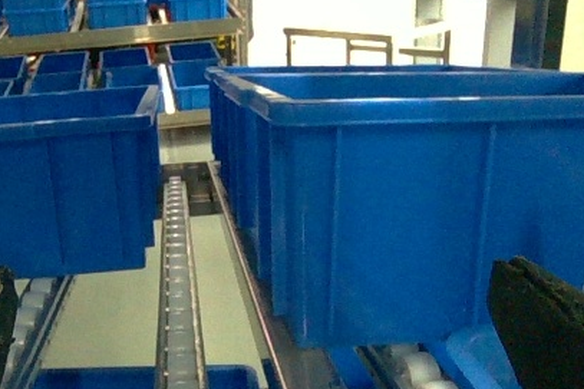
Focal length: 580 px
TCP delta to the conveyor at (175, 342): 3.4 cm to the left; 31.5 cm down; 26.3 cm forward.
